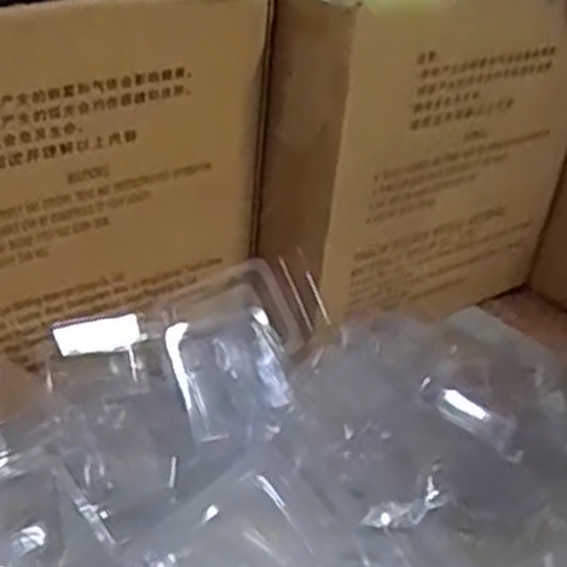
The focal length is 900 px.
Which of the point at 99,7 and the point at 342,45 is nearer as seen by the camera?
the point at 99,7

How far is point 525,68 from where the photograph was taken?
706 mm

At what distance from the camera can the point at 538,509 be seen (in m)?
0.560

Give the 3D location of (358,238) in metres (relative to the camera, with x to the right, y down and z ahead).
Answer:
(0.053, -0.032, 0.663)

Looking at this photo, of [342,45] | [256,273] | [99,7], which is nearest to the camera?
[99,7]

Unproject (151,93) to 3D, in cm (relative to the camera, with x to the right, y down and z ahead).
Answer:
(-8.3, -11.9, 56.5)

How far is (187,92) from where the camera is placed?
583mm

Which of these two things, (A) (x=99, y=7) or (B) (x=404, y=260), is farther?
(B) (x=404, y=260)

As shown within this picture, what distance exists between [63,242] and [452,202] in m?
0.312

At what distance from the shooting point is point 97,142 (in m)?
0.555

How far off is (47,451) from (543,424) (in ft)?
1.045

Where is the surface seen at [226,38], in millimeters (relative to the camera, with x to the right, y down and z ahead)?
(-37, -156, 581)

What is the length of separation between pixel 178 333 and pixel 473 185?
27.7 centimetres

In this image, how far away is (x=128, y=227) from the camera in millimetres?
604

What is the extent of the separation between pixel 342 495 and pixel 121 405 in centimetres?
15.6

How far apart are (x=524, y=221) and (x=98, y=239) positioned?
0.389m

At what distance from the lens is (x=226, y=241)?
0.661 meters

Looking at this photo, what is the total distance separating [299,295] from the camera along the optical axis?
26.04 inches

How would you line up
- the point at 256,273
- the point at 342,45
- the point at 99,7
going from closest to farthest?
the point at 99,7, the point at 342,45, the point at 256,273

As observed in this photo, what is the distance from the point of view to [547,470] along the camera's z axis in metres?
0.579

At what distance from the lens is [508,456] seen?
1.886ft

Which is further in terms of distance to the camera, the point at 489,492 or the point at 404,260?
the point at 404,260

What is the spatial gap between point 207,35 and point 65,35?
0.099 metres
